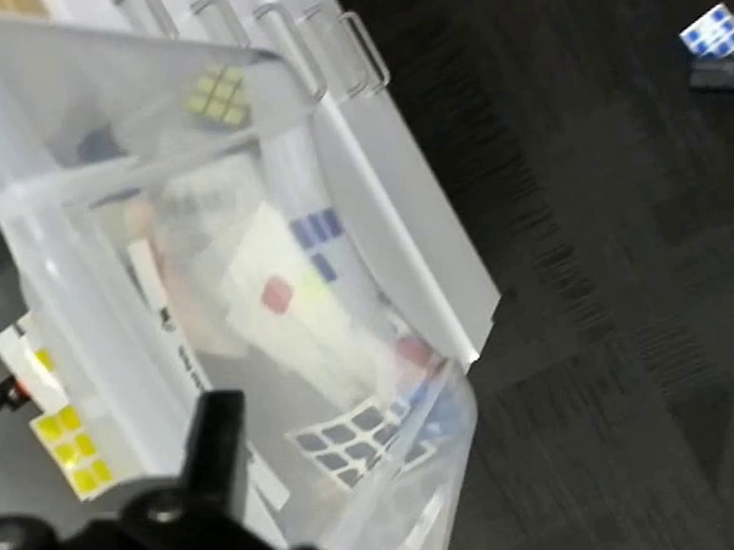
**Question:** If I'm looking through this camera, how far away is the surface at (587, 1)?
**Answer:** 1.32 metres

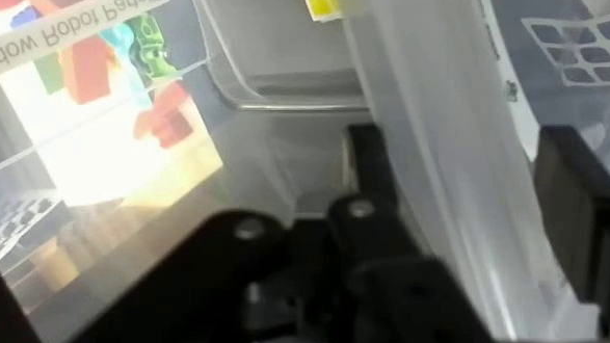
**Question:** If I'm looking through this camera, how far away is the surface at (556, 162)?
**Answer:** 0.16 metres

